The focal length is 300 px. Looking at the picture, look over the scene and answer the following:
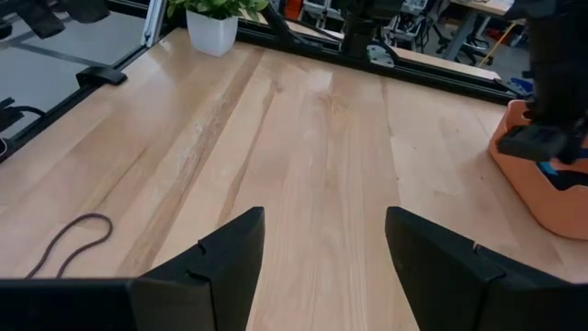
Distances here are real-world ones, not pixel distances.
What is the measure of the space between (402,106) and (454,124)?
9.2cm

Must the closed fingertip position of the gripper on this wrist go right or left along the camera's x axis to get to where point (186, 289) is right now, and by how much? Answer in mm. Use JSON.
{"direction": "left", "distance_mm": 28}

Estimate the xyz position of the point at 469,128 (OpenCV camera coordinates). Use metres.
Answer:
(0.299, -0.067, 0.512)

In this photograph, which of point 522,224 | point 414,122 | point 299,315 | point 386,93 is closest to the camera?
point 299,315

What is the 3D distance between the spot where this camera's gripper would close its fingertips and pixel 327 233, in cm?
19.8

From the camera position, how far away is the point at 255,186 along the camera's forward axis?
0.33m

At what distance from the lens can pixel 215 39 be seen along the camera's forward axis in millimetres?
494

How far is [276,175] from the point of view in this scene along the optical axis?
0.34 metres

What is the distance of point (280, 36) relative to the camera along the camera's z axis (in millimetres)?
581

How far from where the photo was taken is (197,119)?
0.39 meters

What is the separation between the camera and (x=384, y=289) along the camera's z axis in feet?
0.88

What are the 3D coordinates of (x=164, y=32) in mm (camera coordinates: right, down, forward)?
(-240, -248, 546)

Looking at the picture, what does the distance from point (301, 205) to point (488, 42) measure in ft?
12.38

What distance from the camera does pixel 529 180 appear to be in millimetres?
378

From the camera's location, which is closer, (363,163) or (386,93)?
(363,163)

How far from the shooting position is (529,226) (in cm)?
36.3

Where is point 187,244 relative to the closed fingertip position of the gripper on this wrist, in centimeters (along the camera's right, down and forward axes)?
(-10.6, 4.9, 15.5)

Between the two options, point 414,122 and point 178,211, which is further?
point 414,122

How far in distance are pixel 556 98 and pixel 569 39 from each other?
0.201 ft

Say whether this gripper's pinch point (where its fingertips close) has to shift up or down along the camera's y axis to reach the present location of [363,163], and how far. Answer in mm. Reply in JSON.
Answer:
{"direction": "up", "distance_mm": 24}

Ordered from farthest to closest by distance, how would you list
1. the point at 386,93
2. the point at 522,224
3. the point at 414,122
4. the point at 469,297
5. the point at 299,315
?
the point at 386,93
the point at 414,122
the point at 522,224
the point at 299,315
the point at 469,297

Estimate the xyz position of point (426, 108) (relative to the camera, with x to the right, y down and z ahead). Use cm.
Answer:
(23.5, -10.4, 53.3)

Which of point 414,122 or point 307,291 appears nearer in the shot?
point 307,291

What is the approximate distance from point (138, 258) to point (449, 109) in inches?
21.38

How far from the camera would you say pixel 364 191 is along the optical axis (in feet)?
1.16

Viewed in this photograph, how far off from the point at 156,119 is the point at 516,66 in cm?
381.4

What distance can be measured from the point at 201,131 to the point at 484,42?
3.70 metres
